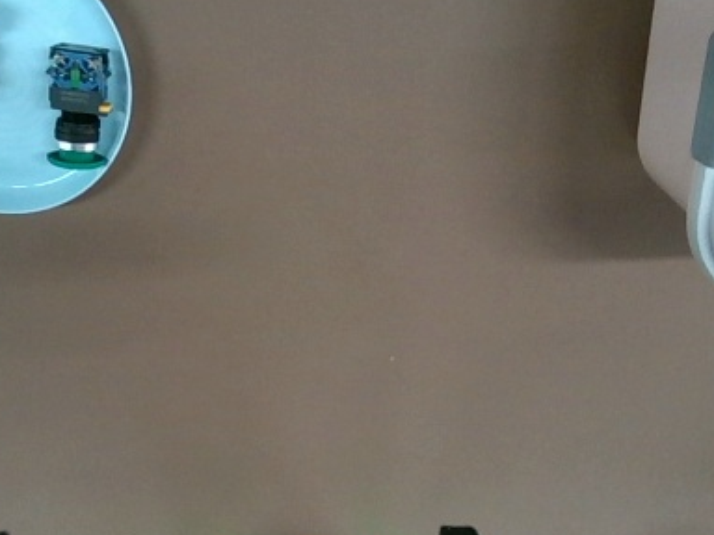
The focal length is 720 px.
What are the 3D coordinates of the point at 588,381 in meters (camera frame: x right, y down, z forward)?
(0.188, 0.094, 0.614)

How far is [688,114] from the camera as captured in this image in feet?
1.275

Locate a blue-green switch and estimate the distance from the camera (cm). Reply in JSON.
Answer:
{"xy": [77, 104], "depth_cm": 44.5}

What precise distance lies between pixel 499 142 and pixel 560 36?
0.256ft

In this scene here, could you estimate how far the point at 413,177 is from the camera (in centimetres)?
52.3

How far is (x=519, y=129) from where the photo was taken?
0.515 meters

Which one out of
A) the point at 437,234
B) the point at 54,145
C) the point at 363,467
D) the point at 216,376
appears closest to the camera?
the point at 54,145

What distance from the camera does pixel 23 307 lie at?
1.761 feet

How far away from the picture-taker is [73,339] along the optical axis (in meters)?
0.553

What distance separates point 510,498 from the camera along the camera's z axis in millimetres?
664

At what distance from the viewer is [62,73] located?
43.7cm

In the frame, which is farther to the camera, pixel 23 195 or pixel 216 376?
pixel 216 376

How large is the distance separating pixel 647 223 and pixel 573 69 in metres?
0.134

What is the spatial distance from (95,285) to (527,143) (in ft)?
1.095

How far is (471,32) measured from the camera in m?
0.483

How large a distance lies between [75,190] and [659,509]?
580 mm

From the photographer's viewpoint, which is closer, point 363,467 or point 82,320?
point 82,320

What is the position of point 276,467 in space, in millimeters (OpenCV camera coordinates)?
(-72, 175, 627)
